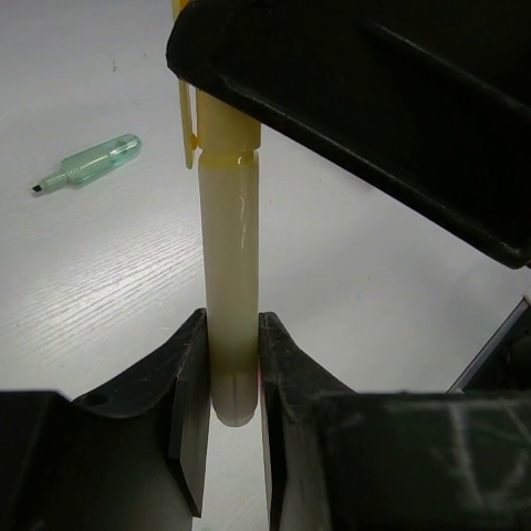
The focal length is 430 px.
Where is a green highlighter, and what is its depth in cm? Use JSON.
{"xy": [89, 165], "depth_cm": 40.6}
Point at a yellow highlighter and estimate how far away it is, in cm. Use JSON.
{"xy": [226, 137], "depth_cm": 9.1}
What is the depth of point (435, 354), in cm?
48.9
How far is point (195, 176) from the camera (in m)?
0.46
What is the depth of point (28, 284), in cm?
34.8
